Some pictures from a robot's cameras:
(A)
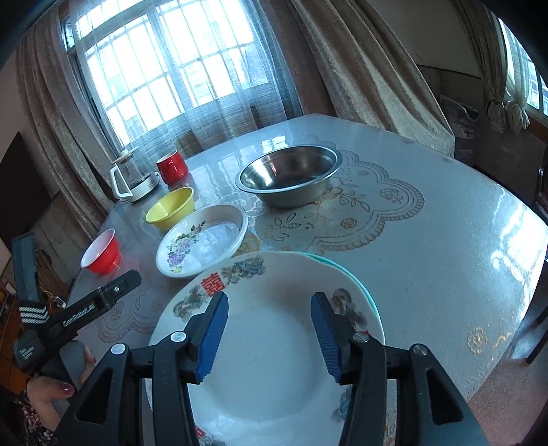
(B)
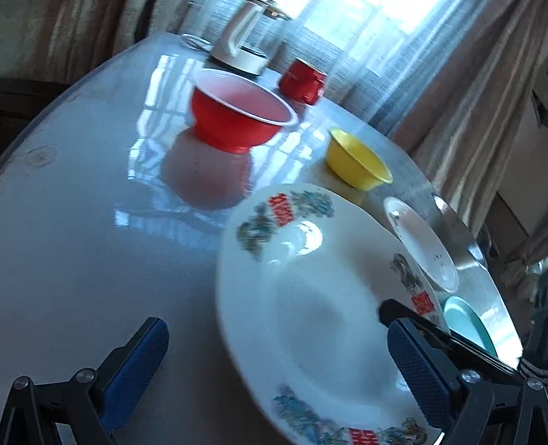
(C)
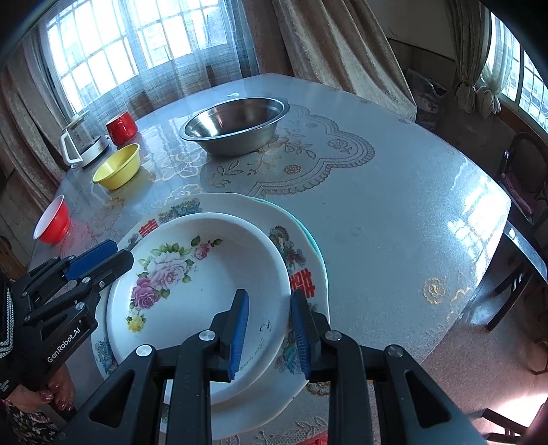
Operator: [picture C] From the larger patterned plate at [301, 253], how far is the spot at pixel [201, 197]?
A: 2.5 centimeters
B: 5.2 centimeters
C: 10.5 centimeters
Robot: C
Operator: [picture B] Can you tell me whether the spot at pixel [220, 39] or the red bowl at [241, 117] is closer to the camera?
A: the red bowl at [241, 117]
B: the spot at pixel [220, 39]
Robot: A
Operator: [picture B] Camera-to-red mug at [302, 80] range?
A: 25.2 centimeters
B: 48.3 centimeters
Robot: B
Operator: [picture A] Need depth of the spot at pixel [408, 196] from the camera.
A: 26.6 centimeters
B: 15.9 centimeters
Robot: A
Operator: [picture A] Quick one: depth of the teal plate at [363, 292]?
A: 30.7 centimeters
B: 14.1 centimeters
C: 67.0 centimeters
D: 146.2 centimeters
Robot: B
